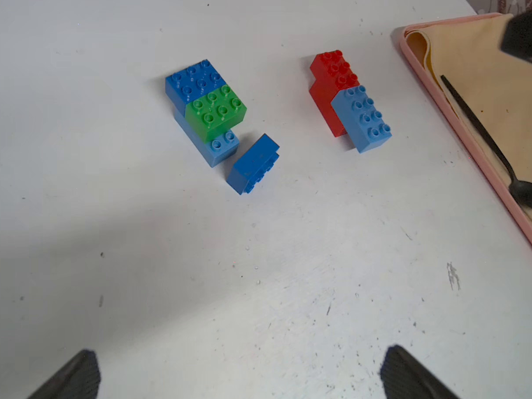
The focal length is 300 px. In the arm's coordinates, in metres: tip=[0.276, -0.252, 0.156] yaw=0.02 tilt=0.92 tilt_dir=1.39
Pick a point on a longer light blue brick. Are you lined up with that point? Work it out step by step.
Longer light blue brick: pixel (223, 146)
Spot straight below the gripper: (189, 345)
Offset right in the picture ≈ 0.019 m
Offset up in the picture ≈ 0.156 m
Picture right, in the arm's axes = (cos(yaw), sin(yaw)) = (cos(0.02), sin(0.02)) = (1.000, 0.020)
Picture up, in the arm's axes = (-sin(yaw), cos(yaw)) = (-0.020, 1.000)
Move = offset right * picture right + offset up * picture up = 0.019 * (1.000, 0.020) + 0.156 * (-0.020, 1.000) = (0.016, 0.156) m
Target = tip + move = (0.276, -0.252) + (0.016, 0.156) = (0.292, -0.096) m
Length of the move = sqrt(0.016^2 + 0.156^2) = 0.157 m
Lined up (within 0.02 m)? 0.157 >= 0.02, so no
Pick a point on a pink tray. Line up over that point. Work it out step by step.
Pink tray: pixel (462, 134)
Spot straight below the gripper: (189, 345)
Offset right in the picture ≈ 0.329 m
Offset up in the picture ≈ 0.223 m
Picture right, in the arm's axes = (cos(yaw), sin(yaw)) = (cos(0.02), sin(0.02)) = (1.000, 0.020)
Picture up, in the arm's axes = (-sin(yaw), cos(yaw)) = (-0.020, 1.000)
Move = offset right * picture right + offset up * picture up = 0.329 * (1.000, 0.020) + 0.223 * (-0.020, 1.000) = (0.325, 0.230) m
Target = tip + move = (0.276, -0.252) + (0.325, 0.230) = (0.601, -0.022) m
Length of the move = sqrt(0.325^2 + 0.230^2) = 0.398 m
Lined up before the move (within 0.02 m)? 0.398 >= 0.02, so no
